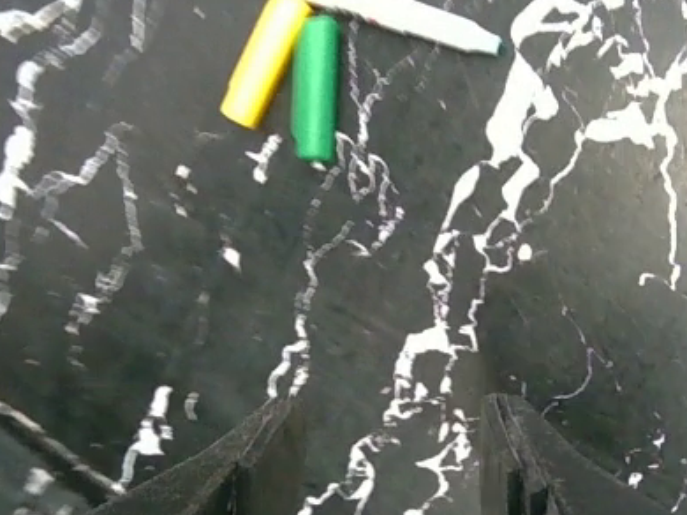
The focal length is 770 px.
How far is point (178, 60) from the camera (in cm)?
25.4
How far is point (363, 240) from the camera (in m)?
0.239
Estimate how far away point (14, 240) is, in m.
0.280
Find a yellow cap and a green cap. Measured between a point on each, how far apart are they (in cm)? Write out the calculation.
Yellow cap: at (258, 74), depth ≈ 23.7 cm
Green cap: at (314, 59), depth ≈ 22.9 cm
Gap across the image ≈ 1.9 cm
Depth gap = 23.7 - 22.9 = 0.8 cm
Distance = √(gap across the image² + depth gap²) = √(1.9² + 0.8²) = 2.1 cm
